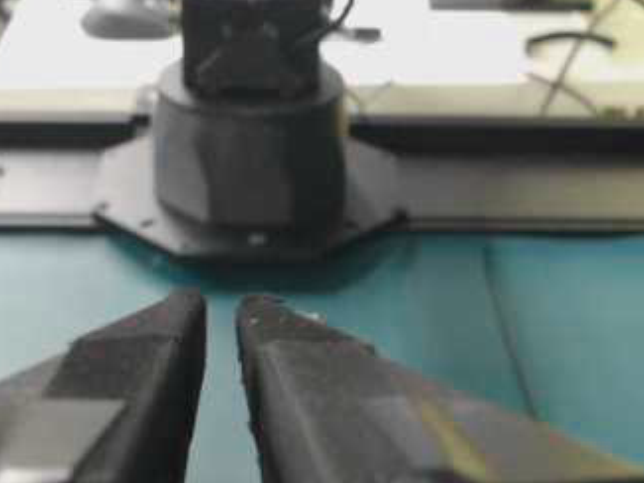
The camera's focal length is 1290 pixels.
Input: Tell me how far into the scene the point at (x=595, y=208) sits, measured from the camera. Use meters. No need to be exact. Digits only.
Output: 0.65
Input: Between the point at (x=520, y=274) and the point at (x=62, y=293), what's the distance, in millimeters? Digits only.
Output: 206
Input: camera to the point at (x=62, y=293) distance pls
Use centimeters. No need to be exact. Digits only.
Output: 57
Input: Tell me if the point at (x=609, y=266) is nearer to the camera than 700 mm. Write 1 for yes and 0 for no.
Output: 1
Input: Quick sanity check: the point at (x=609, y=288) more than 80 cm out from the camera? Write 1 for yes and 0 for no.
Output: 0
